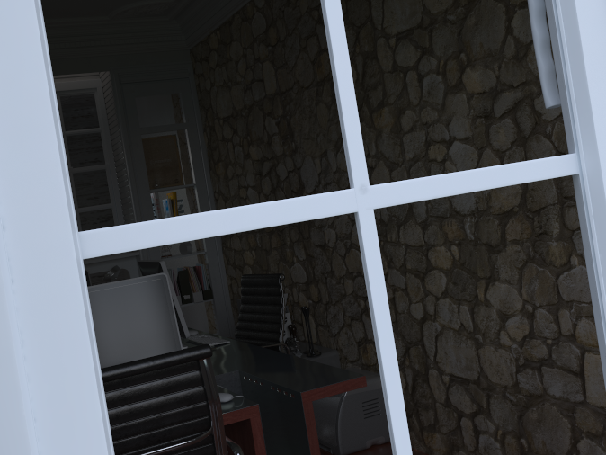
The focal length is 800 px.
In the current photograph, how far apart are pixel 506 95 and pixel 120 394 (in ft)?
6.28

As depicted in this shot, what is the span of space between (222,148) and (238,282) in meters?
1.08

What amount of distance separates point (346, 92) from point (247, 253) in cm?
533

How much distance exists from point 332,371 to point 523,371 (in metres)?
0.88

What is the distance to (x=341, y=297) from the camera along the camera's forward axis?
4.80 metres

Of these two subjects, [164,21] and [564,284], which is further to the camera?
[164,21]

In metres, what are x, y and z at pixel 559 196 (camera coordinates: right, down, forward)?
(0.97, -0.12, 3.06)

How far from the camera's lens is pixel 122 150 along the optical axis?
6.26 metres

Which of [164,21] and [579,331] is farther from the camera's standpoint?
[164,21]

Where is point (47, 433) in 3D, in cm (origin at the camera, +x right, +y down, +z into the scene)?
(-20, 16, 60)

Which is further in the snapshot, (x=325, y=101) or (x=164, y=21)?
(x=164, y=21)

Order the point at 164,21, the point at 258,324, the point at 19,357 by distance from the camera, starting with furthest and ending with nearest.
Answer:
the point at 164,21 > the point at 258,324 > the point at 19,357

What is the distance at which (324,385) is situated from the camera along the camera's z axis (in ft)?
9.53

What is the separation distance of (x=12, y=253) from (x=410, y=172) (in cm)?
342

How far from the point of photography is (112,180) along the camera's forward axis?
6.55 m

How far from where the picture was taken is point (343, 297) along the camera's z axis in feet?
15.7

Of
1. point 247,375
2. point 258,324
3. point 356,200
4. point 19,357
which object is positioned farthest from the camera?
point 258,324

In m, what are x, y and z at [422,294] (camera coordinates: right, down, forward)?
(0.59, 0.33, 4.00)

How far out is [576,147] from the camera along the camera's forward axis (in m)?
0.87

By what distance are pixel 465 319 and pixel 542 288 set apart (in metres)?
0.57

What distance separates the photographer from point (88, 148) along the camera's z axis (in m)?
6.50

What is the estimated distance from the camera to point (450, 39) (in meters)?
3.48

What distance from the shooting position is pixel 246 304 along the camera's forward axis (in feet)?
15.5
